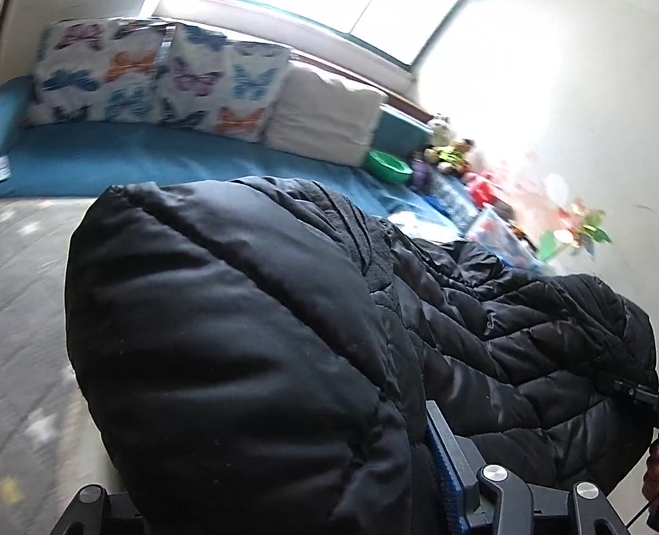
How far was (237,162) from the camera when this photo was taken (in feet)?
4.141

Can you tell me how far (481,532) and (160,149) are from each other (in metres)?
1.343

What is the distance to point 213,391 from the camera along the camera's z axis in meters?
0.061

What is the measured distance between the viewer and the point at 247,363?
0.066 metres

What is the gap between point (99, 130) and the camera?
39.79 inches

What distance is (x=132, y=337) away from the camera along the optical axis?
61mm

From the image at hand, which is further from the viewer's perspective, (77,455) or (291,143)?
(291,143)

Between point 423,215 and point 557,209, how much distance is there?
0.739 m

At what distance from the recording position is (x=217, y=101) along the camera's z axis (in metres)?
1.252

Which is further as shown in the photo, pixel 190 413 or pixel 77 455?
pixel 77 455

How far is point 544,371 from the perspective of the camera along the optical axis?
21.4 cm

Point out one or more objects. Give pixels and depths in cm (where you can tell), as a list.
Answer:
- blue sheet (133, 157): 98.6 cm
- green bowl (388, 166): 174.4 cm
- white pillow (328, 114): 153.1 cm
- black puffer jacket (257, 352)

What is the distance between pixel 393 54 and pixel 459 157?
1094mm

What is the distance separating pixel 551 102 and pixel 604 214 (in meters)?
0.728

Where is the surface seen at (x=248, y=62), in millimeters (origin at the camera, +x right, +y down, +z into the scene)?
(-350, -906, 1215)

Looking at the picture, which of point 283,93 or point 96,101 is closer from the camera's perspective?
point 96,101

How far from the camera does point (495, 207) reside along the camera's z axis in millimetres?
1638

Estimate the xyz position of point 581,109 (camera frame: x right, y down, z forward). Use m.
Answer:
(1.332, -0.935, 1.264)
